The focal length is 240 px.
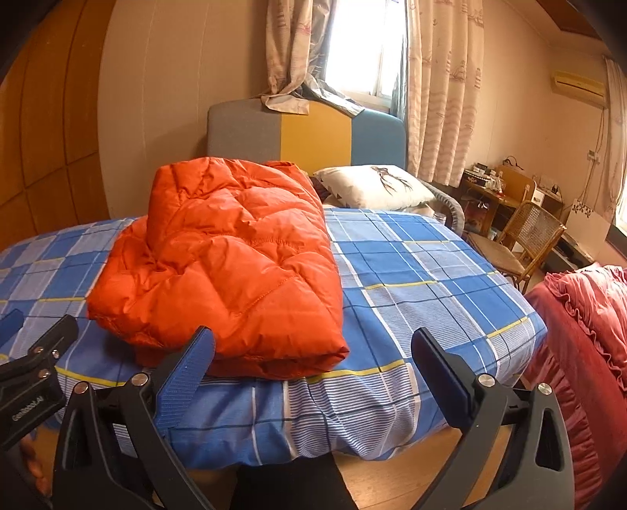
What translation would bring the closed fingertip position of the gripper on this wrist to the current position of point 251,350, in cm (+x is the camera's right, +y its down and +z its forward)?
(-5.3, 3.6, 5.8)

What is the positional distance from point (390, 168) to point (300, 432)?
48.02 inches

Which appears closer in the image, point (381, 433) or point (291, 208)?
point (381, 433)

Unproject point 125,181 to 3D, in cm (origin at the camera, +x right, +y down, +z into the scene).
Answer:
(-138.4, -60.5, 129.3)

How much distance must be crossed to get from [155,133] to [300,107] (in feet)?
3.25

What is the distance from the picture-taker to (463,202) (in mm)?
1759

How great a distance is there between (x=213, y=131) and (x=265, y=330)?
1.22 metres

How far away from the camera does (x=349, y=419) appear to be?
218 mm

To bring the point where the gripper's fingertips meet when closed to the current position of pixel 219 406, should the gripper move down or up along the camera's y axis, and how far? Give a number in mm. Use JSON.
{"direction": "down", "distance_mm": 112}

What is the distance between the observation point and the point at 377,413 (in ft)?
0.74

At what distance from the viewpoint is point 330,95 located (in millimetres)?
1171

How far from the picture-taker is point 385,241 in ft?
1.86

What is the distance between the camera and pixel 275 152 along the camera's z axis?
1.15 m

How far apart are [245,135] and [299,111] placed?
0.31 metres

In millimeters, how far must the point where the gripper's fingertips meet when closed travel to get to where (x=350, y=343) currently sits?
194

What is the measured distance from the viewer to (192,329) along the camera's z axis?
0.582 feet

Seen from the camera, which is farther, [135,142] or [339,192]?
[135,142]

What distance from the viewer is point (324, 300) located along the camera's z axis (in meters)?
0.23

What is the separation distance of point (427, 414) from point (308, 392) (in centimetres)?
15.4

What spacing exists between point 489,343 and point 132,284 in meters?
0.49

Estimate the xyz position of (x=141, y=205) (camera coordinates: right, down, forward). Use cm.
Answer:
(-128.5, -43.0, 142.6)

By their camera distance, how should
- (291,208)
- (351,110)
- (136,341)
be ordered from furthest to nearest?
1. (351,110)
2. (291,208)
3. (136,341)

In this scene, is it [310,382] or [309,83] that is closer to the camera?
[310,382]

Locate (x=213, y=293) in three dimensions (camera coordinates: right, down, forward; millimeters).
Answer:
(-90, 26, 202)

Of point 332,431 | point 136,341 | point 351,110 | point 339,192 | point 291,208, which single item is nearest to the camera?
point 136,341

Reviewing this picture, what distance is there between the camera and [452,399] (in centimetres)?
6.9

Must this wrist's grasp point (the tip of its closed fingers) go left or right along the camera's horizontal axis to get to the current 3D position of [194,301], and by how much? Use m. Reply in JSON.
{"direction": "left", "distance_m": 0.105}
